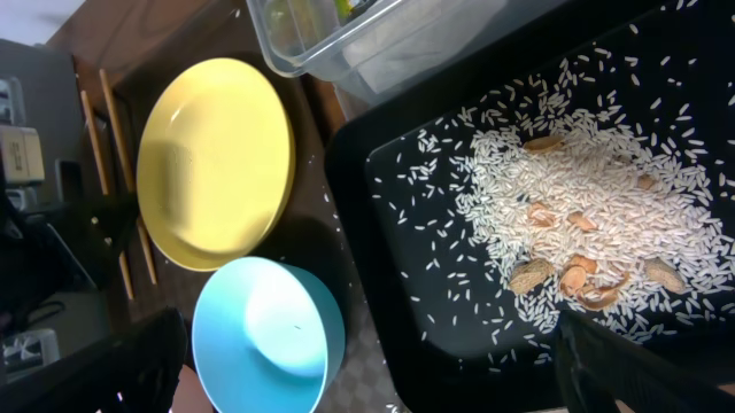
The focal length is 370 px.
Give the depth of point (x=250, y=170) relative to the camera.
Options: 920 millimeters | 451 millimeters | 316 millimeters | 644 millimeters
316 millimeters
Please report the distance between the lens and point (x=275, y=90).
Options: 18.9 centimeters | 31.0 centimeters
31.0 centimeters
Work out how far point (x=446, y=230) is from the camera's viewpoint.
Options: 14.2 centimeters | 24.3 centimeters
24.3 centimeters
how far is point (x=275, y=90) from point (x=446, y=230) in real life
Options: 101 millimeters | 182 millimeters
182 millimeters
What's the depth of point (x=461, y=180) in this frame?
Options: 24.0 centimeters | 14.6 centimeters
24.0 centimeters
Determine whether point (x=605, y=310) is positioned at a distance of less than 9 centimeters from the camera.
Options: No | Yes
No
